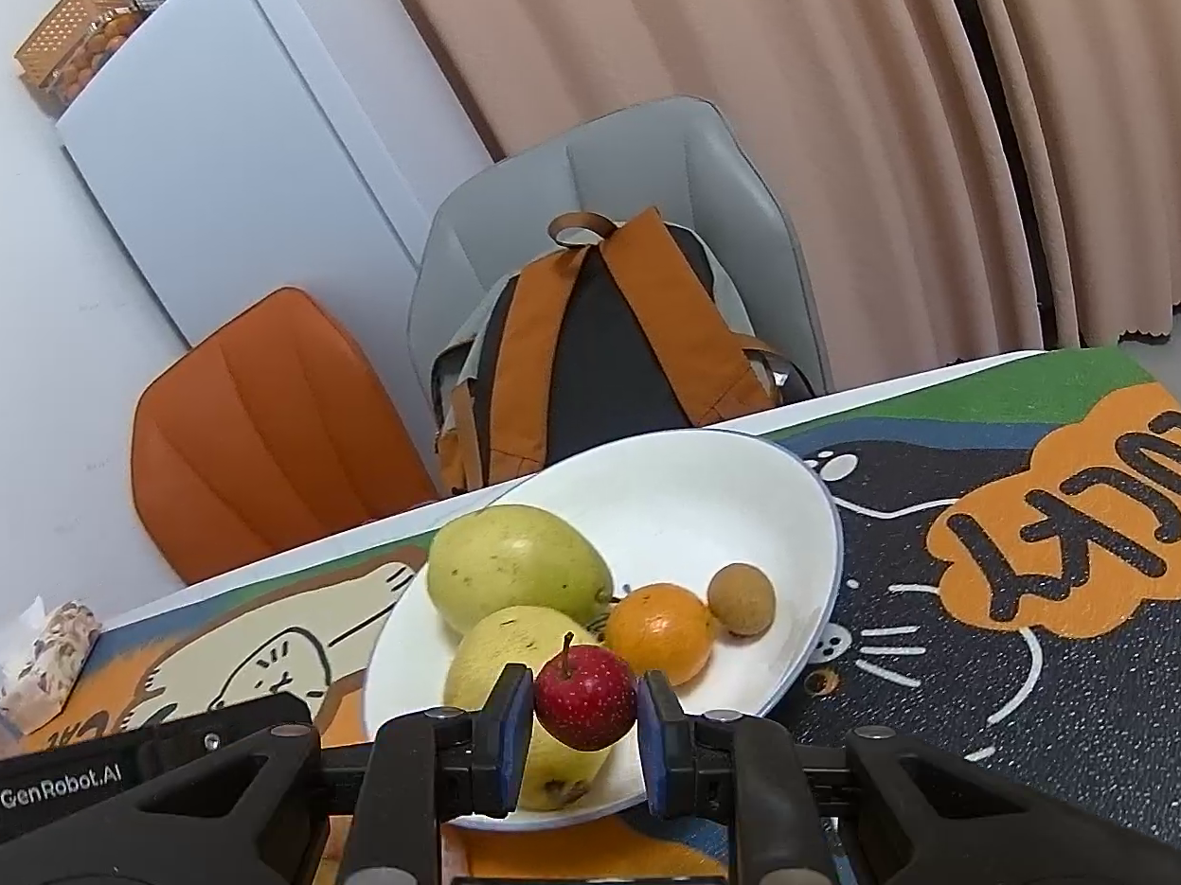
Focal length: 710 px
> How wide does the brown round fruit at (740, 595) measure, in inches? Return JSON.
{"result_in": 1.1}
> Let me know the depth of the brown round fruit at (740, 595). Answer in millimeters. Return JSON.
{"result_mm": 251}
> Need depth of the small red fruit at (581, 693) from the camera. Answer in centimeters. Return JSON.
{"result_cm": 12.8}
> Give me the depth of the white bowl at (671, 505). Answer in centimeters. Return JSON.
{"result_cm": 32.5}
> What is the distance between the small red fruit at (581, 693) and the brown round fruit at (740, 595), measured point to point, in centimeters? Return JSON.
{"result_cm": 13.5}
